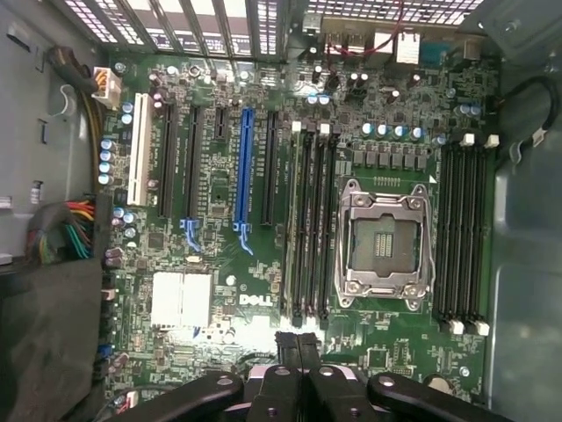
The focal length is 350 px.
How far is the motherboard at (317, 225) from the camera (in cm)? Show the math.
Real span ≈ 30.3 cm
Endpoints: (112, 220), (490, 230)
Span in the image = √((490 − 112)² + (230 − 220)²) = 378 px
Depth = focal length × real span ÷ span in the image = 350 × 30.3 ÷ 378 = 28.1 cm
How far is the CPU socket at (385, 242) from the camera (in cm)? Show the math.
Real span ≈ 8.3 cm
Endpoints: (383, 297), (387, 193)
Span in the image = √((387 − 383)² + (297 − 193)²) = 104 px
Depth = focal length × real span ÷ span in the image = 350 × 8.3 ÷ 104 = 27.9 cm
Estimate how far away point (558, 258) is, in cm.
22.1
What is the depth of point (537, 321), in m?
0.234
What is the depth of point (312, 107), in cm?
28.1
